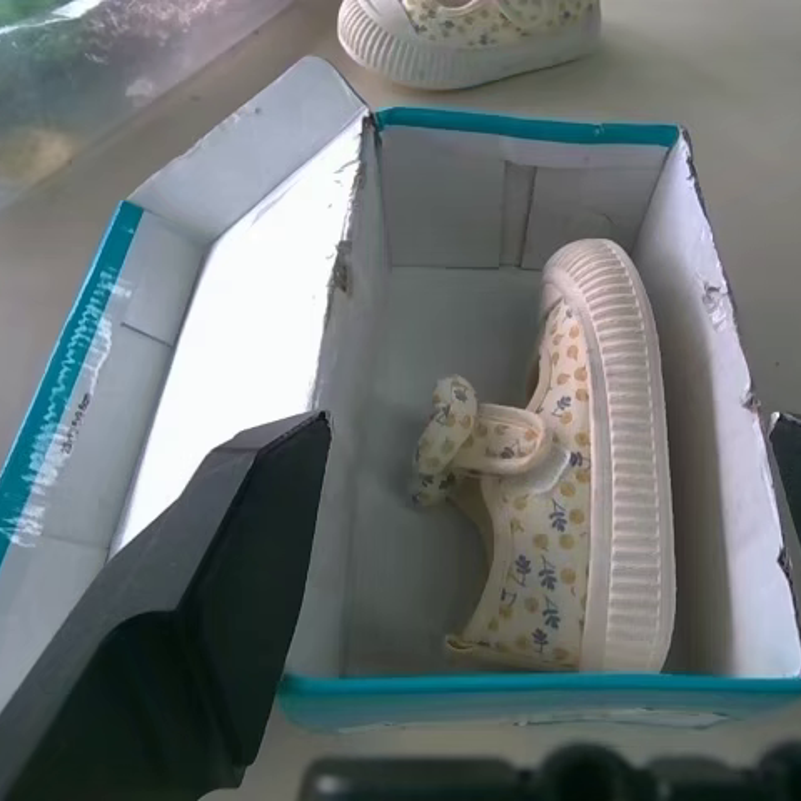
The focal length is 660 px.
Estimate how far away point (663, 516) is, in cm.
17.0
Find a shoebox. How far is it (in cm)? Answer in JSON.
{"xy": [337, 254], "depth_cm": 18.0}
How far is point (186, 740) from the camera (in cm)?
6.3
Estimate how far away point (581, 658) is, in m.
0.167
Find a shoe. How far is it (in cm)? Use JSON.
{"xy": [559, 479], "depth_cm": 18.9}
